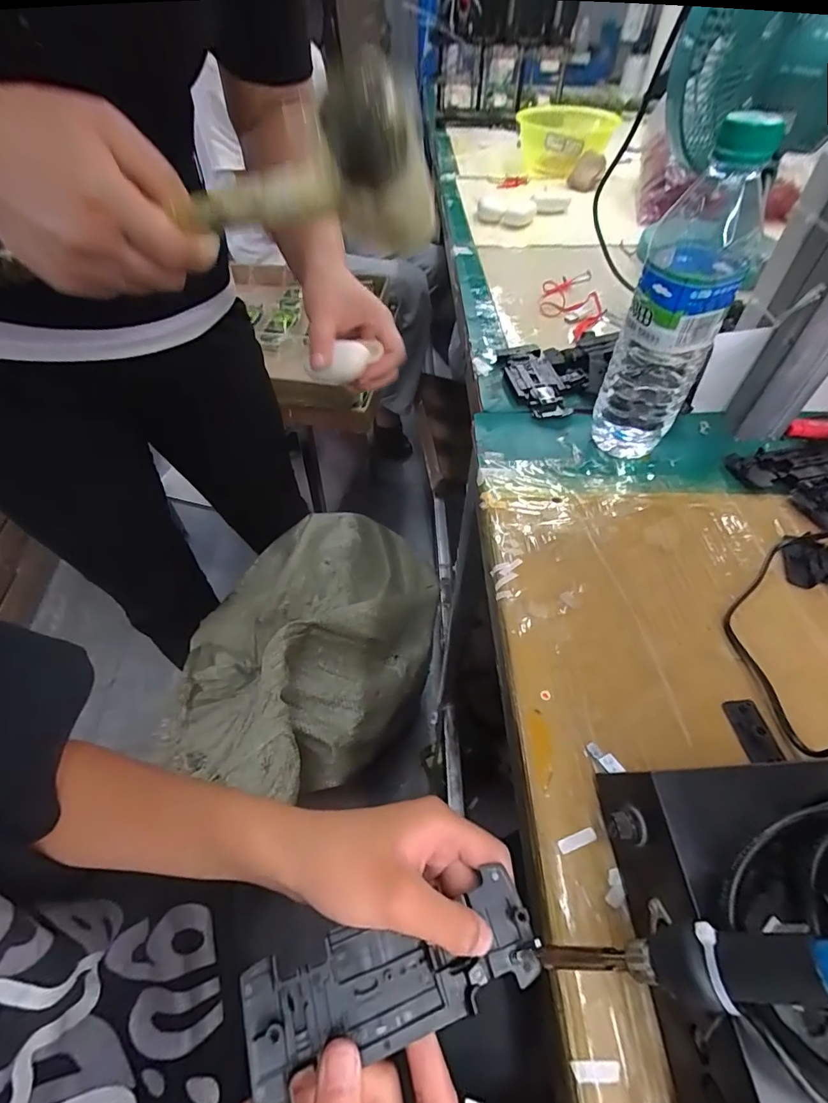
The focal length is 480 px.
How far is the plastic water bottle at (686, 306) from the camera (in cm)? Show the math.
Opposite edges: (760, 111), (621, 458)
Physical span ≈ 27.9 cm
Span in pixels = √((760 - 621)² + (458 - 111)²) = 374 px
Distance = focal length · physical span / span in pixels = 480 · 27.9 / 374 = 35.8 cm
